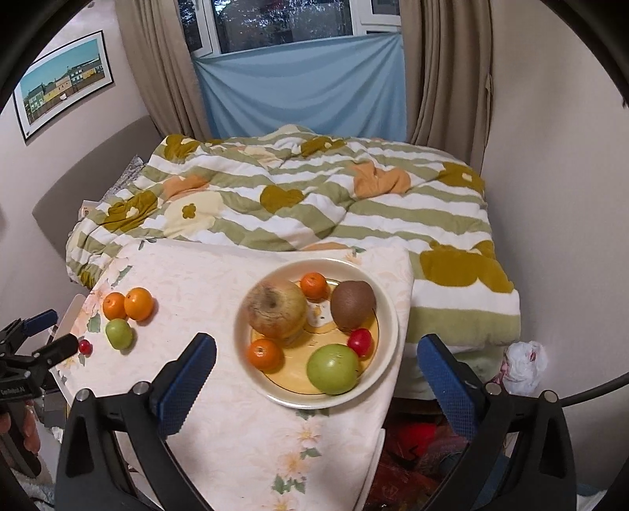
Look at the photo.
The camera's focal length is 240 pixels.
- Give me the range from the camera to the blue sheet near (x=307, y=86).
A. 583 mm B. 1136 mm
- B. 1136 mm
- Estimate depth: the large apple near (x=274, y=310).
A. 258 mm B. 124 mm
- A. 258 mm
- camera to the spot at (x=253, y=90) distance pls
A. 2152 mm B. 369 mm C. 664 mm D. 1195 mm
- D. 1195 mm
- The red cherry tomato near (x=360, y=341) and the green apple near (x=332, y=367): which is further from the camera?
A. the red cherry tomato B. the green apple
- A. the red cherry tomato
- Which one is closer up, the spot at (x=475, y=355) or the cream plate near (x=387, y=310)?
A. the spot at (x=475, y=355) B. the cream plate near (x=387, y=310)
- B. the cream plate near (x=387, y=310)
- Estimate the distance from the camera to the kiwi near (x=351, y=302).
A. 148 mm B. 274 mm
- B. 274 mm
